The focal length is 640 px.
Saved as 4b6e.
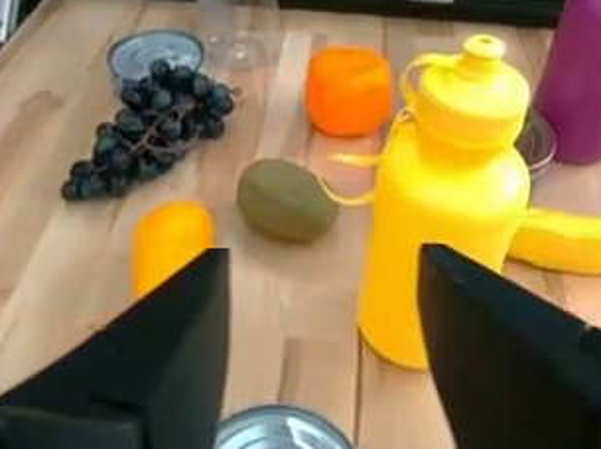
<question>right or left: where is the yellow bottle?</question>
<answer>right</answer>
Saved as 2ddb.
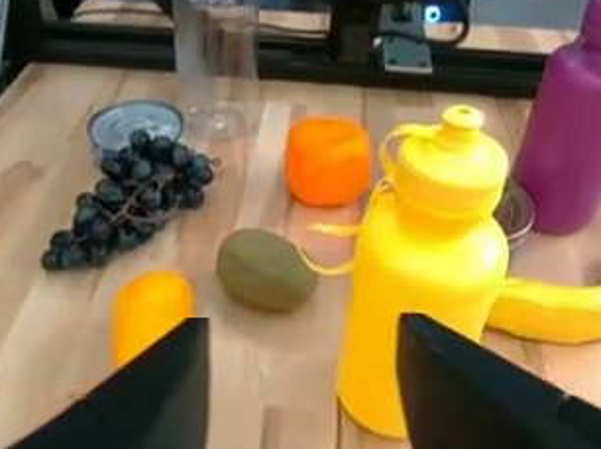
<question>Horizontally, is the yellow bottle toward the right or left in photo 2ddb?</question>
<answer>right</answer>
